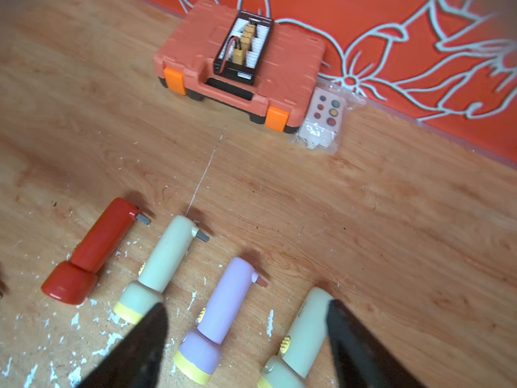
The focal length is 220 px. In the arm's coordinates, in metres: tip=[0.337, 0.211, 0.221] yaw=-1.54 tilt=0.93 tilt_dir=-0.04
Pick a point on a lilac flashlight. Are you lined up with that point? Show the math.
Lilac flashlight: pixel (222, 311)
Spot straight below the gripper: (233, 307)
Offset right in the picture ≈ -0.012 m
Offset up in the picture ≈ -0.004 m
Picture right, in the arm's axes = (cos(yaw), sin(yaw)) = (cos(-1.54), sin(-1.54)) = (0.031, -1.000)
Picture up, in the arm's axes = (-sin(yaw), cos(yaw)) = (1.000, 0.031)
Move = offset right · picture right + offset up · picture up = -0.012 · (0.031, -1.000) + (-0.004) · (1.000, 0.031) = (-0.004, 0.012) m
Target = tip + move = (0.337, 0.211) + (-0.004, 0.012) = (0.333, 0.223) m
Length of the move = √((-0.004)² + 0.012²) = 0.013 m
Lined up (within 0.02 m)? 0.013 < 0.02, so yes
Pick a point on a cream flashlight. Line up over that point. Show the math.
Cream flashlight: pixel (306, 328)
Spot straight below the gripper: (233, 307)
Offset right in the picture ≈ 0.084 m
Offset up in the picture ≈ -0.020 m
Picture right, in the arm's axes = (cos(yaw), sin(yaw)) = (cos(-1.54), sin(-1.54)) = (0.031, -1.000)
Picture up, in the arm's axes = (-sin(yaw), cos(yaw)) = (1.000, 0.031)
Move = offset right · picture right + offset up · picture up = 0.084 · (0.031, -1.000) + (-0.020) · (1.000, 0.031) = (-0.017, -0.085) m
Target = tip + move = (0.337, 0.211) + (-0.017, -0.085) = (0.320, 0.126) m
Length of the move = √((-0.017)² + (-0.085)²) = 0.087 m
Lined up before the move (within 0.02 m)? 0.087 ≥ 0.02, so no
